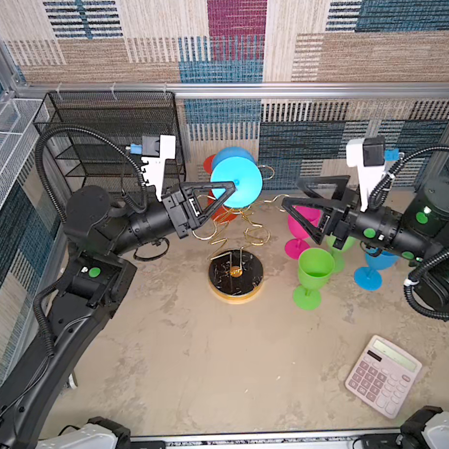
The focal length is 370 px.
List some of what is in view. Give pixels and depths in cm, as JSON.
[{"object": "pink calculator", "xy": [382, 365], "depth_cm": 84.5}]
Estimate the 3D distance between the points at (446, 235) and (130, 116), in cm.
87.9
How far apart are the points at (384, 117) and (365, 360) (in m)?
0.67
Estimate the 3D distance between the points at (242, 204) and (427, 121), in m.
0.81
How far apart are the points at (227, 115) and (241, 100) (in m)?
0.06
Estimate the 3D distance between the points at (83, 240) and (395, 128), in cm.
98.0
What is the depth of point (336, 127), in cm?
109.3
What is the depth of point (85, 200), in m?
0.45
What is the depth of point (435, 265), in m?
0.48
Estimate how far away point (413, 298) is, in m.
0.47
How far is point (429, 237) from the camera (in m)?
0.46
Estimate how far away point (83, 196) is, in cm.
45.4
